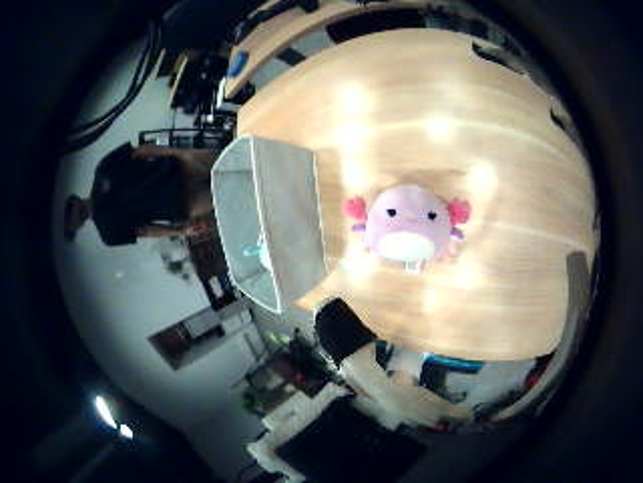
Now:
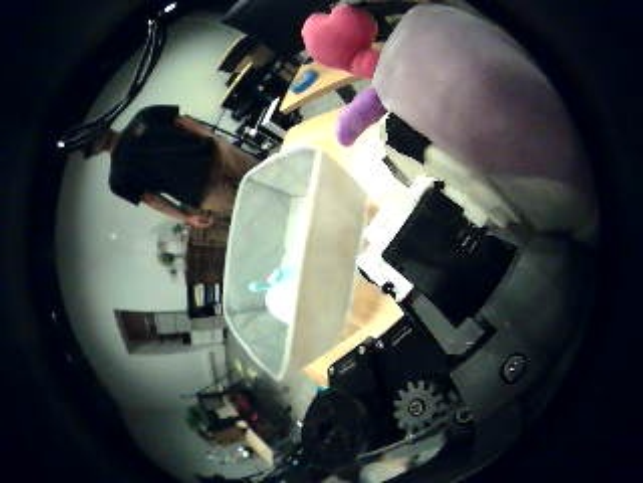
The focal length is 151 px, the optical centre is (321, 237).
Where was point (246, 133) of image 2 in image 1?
[204, 122]
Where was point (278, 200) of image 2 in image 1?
[247, 178]
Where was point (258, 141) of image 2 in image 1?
[218, 124]
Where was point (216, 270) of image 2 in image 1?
[222, 259]
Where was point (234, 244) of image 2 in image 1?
[223, 226]
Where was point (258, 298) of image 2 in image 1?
[256, 261]
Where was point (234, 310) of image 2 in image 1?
[240, 278]
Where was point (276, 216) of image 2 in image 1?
[249, 192]
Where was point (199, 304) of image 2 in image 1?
[219, 295]
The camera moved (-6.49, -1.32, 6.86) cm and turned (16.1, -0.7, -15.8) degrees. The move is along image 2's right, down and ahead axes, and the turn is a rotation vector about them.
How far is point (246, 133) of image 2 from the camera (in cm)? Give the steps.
Same point in image 1: (204, 122)
Lens distortion: too large to triangulate
Estimated depth ≈ 180.4 cm
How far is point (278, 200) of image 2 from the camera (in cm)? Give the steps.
Same point in image 1: (247, 178)
Lens distortion: too large to triangulate
Estimated depth ≈ 38.4 cm
